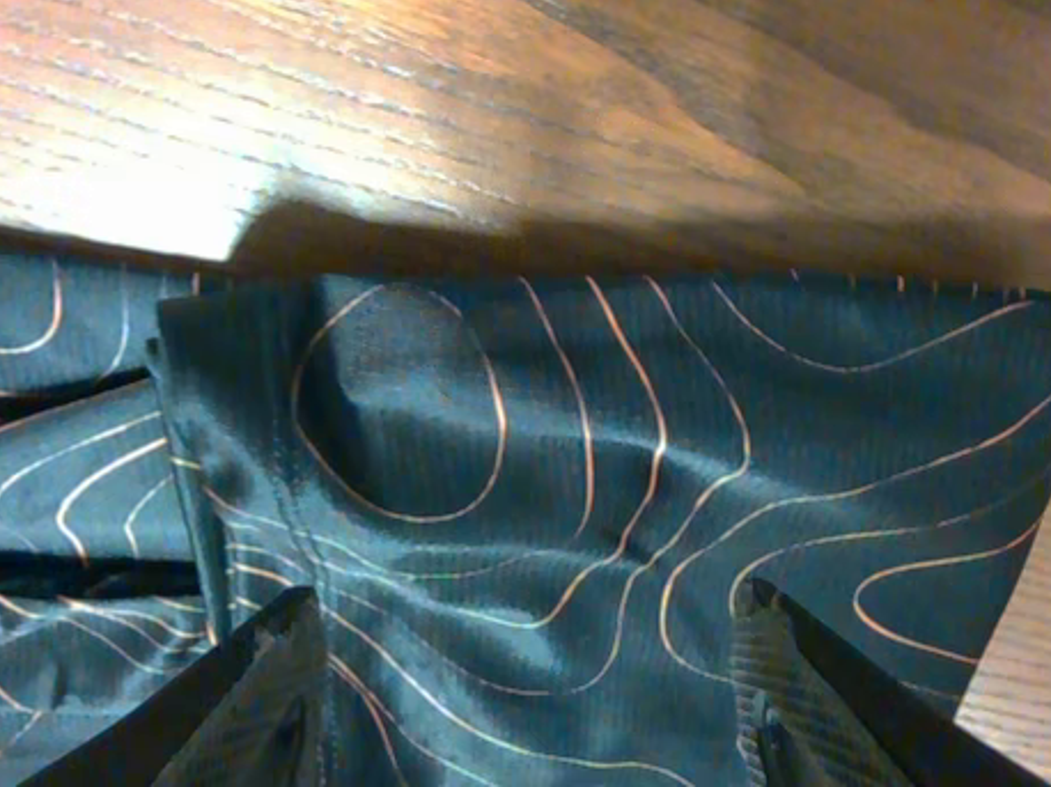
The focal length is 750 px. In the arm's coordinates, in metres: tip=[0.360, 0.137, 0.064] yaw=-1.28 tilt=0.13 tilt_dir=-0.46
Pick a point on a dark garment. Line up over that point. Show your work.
Dark garment: pixel (517, 457)
Going straight down, the gripper lands at: (499, 464)
Offset right in the image ≈ 0.003 m
Offset up in the image ≈ 0.001 m
Image right, in the arm's axes = (cos(yaw), sin(yaw)) = (cos(-1.28), sin(-1.28)) = (0.287, -0.958)
Image up, in the arm's axes = (-sin(yaw), cos(yaw)) = (0.958, 0.287)
Move = offset right × image right + offset up × image up = 0.003 × (0.287, -0.958) + 0.001 × (0.958, 0.287) = (0.002, -0.003) m
New position = tip + move = (0.360, 0.137) + (0.002, -0.003) = (0.362, 0.134) m
Length of the move = √(0.002² + (-0.003)²) = 0.004 m
Lined up before moving (within 0.02 m)? 0.004 < 0.02, so yes
